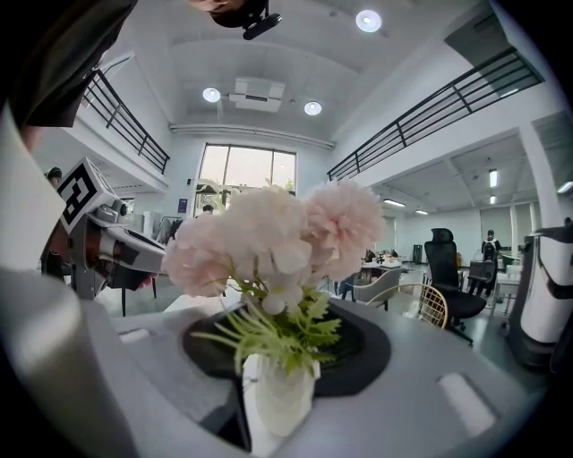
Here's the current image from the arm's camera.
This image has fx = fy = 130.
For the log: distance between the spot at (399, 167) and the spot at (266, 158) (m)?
around 4.455 m
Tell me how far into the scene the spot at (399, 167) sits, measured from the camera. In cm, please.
around 216.6 cm
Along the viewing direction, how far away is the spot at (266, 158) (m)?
around 4.941 m
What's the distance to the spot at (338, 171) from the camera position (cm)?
around 451.8 cm
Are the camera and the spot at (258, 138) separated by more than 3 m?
yes
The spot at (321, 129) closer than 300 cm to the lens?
no
